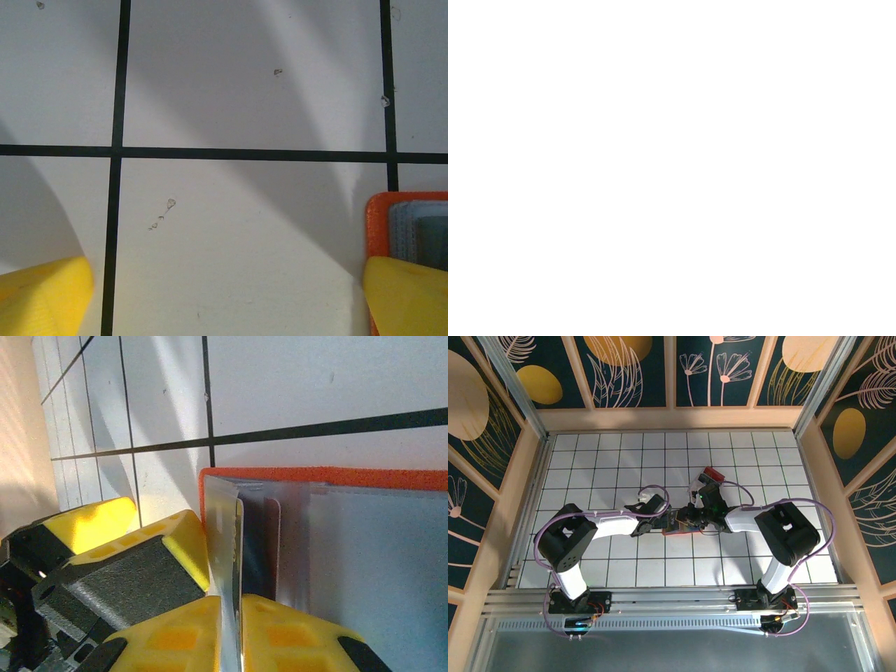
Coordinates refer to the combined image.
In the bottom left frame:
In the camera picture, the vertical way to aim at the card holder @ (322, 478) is up.
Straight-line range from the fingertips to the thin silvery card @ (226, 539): 1.2 inches.
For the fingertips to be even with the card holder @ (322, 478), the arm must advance 0.7 inches.
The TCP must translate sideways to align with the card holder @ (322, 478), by 1.2 inches to the right.
